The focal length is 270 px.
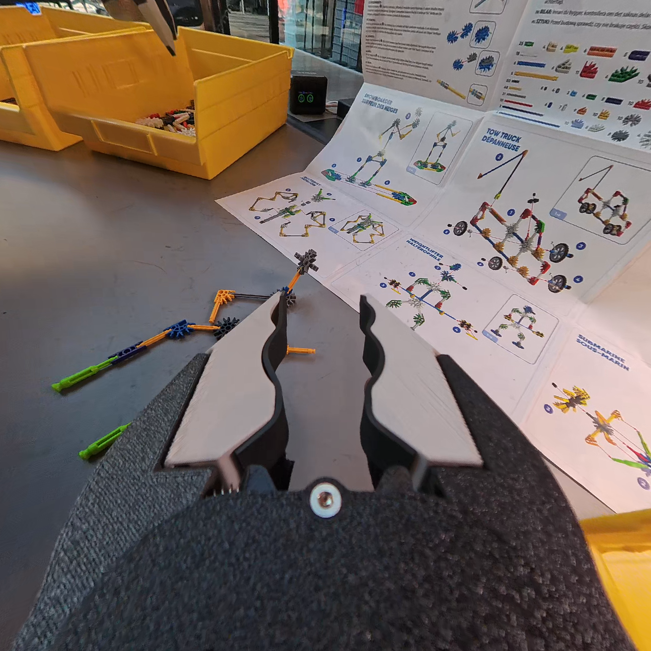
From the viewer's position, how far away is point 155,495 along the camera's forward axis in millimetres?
56

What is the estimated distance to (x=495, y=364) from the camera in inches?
8.69

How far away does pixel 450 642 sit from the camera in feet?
0.12

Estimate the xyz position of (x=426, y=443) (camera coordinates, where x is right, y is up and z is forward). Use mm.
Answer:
(24, -29, 66)

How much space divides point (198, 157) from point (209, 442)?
363 millimetres

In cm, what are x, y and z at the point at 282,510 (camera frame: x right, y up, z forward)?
(-0.8, -3.4, 5.0)

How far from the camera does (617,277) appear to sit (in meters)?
0.24

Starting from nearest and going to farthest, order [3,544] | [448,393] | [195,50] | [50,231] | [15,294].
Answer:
1. [448,393]
2. [3,544]
3. [15,294]
4. [50,231]
5. [195,50]

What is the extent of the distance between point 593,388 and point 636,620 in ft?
0.45

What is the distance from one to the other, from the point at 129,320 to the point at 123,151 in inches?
11.11

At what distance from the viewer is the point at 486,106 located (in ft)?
0.94

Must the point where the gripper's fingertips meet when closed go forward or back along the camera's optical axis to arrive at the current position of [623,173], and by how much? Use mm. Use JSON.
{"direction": "forward", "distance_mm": 73}

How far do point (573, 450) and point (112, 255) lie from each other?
404mm

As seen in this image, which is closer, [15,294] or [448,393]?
[448,393]

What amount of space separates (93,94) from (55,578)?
54.9cm

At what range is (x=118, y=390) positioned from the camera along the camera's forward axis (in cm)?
18.1

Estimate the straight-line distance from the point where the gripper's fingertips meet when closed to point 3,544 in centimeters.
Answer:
19.5

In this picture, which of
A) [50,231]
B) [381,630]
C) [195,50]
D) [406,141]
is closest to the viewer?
[381,630]

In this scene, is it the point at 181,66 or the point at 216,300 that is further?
the point at 181,66

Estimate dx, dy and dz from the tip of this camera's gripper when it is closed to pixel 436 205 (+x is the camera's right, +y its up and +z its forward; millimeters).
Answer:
(134, 131, 178)

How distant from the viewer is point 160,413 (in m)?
0.07

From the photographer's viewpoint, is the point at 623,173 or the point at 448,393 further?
the point at 623,173

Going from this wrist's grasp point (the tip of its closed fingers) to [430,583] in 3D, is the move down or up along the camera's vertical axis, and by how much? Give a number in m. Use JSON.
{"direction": "down", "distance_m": 0.054}

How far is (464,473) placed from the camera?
6.0 cm

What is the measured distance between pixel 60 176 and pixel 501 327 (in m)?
0.52

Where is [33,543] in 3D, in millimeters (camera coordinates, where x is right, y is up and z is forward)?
(-140, -105, 131)

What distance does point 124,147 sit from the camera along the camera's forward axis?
33.9 cm
